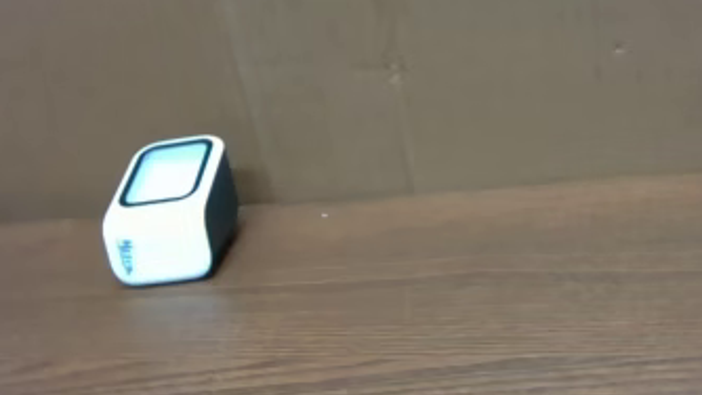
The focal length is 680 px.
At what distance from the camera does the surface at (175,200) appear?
57.6 centimetres

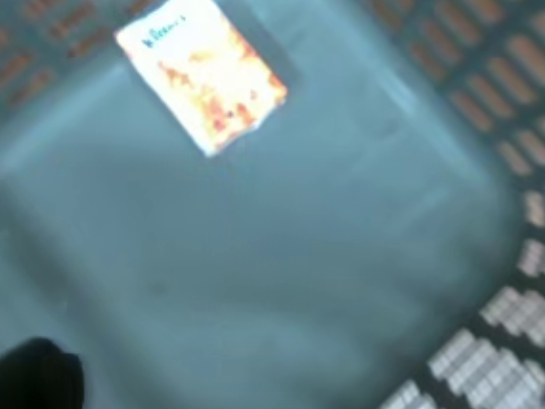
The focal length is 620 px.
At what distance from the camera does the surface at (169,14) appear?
31.5 centimetres

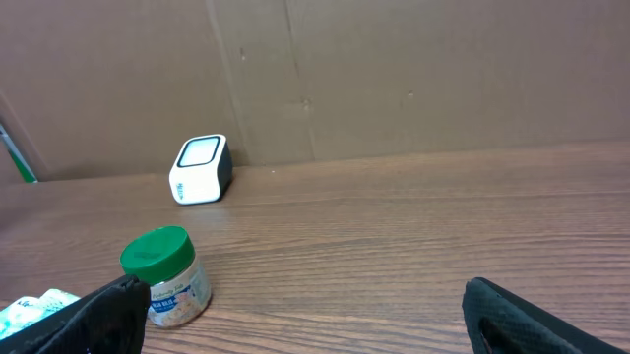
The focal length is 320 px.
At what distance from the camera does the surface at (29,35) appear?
68.5 centimetres

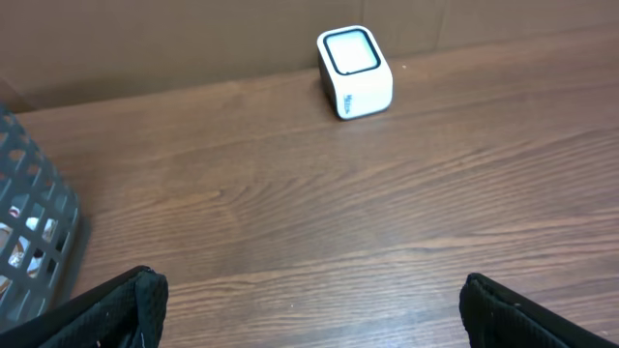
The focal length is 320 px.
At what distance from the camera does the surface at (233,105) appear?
53.5 centimetres

